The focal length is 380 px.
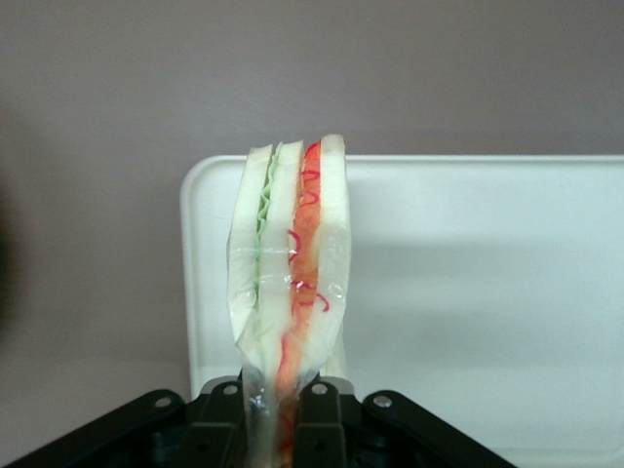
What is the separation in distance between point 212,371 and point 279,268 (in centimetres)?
22.2

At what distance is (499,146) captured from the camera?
0.949ft

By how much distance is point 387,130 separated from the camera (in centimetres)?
29.0

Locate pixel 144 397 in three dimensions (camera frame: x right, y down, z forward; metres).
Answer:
(-0.050, 0.046, 0.110)

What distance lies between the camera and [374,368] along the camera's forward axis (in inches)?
12.47

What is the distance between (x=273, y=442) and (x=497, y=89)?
28.6 centimetres

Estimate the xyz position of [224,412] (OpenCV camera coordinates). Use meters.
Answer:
(-0.025, 0.049, 0.106)

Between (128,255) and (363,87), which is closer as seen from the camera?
(363,87)

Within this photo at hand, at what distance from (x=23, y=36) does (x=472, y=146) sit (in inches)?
13.81

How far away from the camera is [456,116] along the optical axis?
0.941 feet

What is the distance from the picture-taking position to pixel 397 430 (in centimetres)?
9.8

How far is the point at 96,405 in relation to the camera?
1.081ft

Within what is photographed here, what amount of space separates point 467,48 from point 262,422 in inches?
11.34

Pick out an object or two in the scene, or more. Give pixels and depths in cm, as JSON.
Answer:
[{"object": "sandwich", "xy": [290, 292], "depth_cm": 13.5}]

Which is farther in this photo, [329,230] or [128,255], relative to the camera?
[128,255]

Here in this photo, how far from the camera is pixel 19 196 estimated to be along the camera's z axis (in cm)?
30.3

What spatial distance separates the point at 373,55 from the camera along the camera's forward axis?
11.10 inches

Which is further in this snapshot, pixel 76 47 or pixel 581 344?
pixel 581 344
